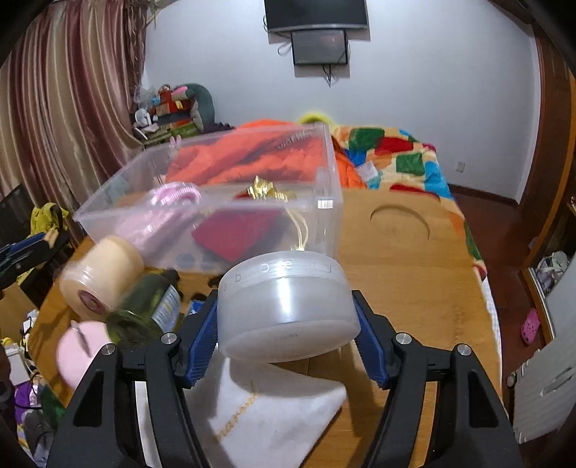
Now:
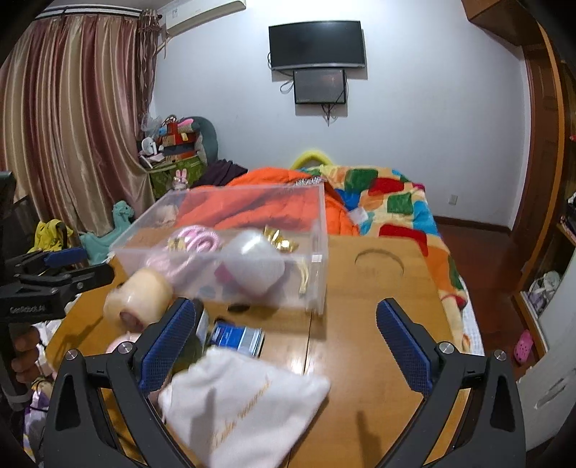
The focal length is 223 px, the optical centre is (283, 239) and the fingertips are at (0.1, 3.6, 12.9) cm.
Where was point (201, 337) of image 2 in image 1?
[164, 319]
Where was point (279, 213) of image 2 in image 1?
[276, 165]
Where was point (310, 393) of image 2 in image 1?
[317, 409]
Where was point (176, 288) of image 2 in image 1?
[148, 258]
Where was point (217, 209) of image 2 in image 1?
[205, 165]
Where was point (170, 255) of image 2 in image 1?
[139, 217]
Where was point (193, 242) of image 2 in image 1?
[169, 200]
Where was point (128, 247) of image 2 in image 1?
[94, 213]
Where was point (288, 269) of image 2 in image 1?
[285, 224]
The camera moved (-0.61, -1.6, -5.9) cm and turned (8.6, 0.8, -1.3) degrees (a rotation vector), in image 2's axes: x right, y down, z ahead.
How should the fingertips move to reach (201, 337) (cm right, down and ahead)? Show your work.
Same point in image 1: (164, 319)
Lens distortion: too large to triangulate
Depth ≈ 17.4 cm
Right of the camera ≈ -7.3 cm
Down from the camera ≈ 8.7 cm
From the fingertips = (right, down, depth) - fingertips = (-7.3, 8.7, 17.4) - (0.1, 3.6, 12.9) = (-7.4, 5.1, 4.5) cm
Would closing now pinch that exact spot? no
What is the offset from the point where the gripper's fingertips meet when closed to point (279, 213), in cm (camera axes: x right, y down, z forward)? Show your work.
Same point in image 1: (276, 165)
Lens distortion: too large to triangulate
Depth ≈ 32.8 cm
Right of the camera = (x - centre x) * depth / focal length = (279 - 283) * 32.8 / 223 = -0.6 cm
Down from the camera = (y - centre y) * depth / focal length = (213 - 239) * 32.8 / 223 = -3.8 cm
From the fingertips = (right, down, depth) - fingertips = (-0.6, -3.8, 32.8) - (0.1, 3.6, 12.9) = (-0.7, -7.4, 19.9) cm
Would closing now pinch that exact spot? no
